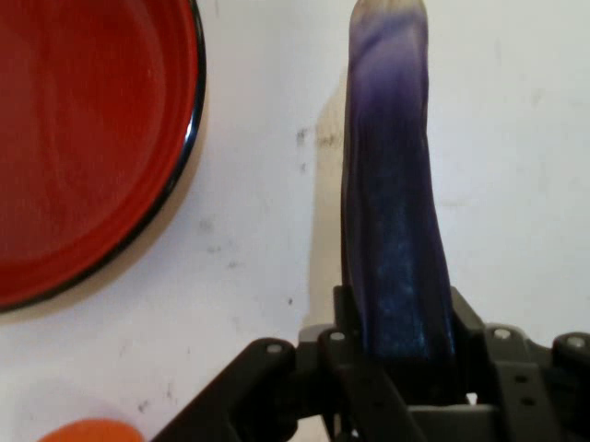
Find the real distance, not the image one, between point 565,126 and point 171,102.
about 0.208m
depth of the eggplant at 392,213
about 0.157m
I'd like the distance from the camera to the red plate at 88,139.
about 0.308m
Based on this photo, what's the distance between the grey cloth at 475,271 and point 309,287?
I can't spot any grey cloth.
